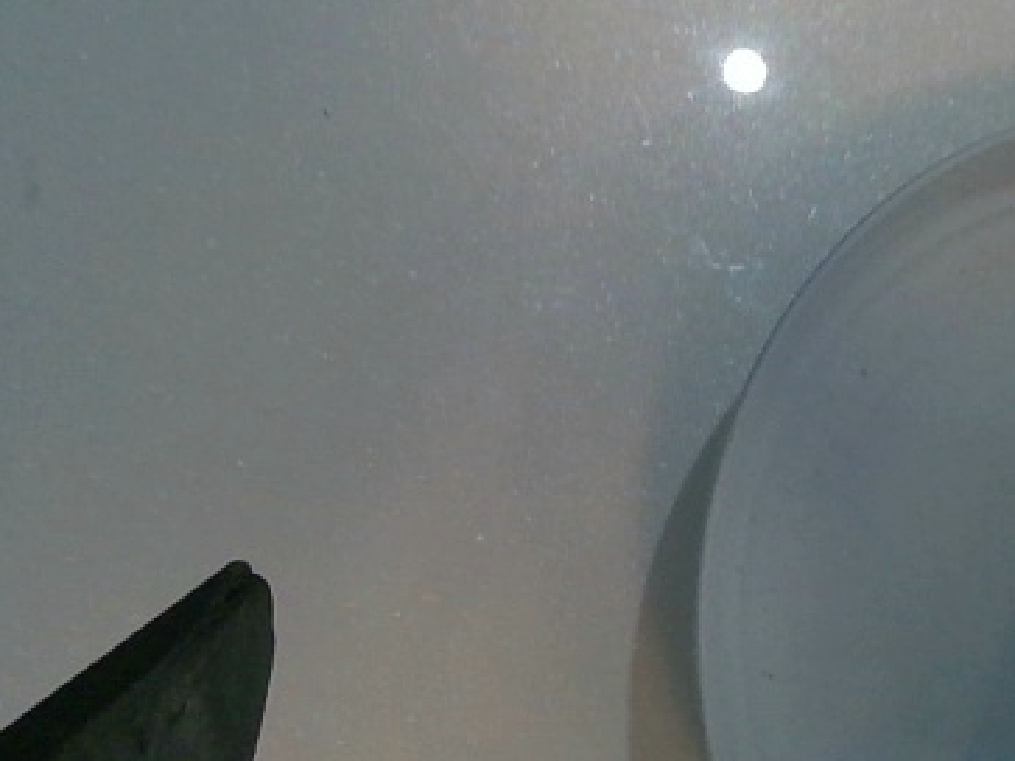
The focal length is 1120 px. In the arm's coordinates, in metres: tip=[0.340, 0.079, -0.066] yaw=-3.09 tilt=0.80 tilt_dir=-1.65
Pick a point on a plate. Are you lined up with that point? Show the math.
Plate: pixel (938, 451)
Where the gripper would land if lowered vertically: (577, 645)
Error right in the image ≈ 0.070 m
Error up in the image ≈ 0.038 m
Image right, in the arm's axes = (cos(yaw), sin(yaw)) = (cos(-3.09), sin(-3.09)) = (-0.999, -0.052)
Image up, in the arm's axes = (-sin(yaw), cos(yaw)) = (0.052, -0.999)
Move = error right × image right + error up × image up = 0.070 × (-0.999, -0.052) + 0.038 × (0.052, -0.999) = (-0.068, -0.042) m
Goal = tip + move = (0.340, 0.079) + (-0.068, -0.042) = (0.272, 0.037) m
Distance to move = √((-0.068)² + (-0.042)²) = 0.080 m
Lined up (within 0.02 m)? 0.080 ≥ 0.02, so no
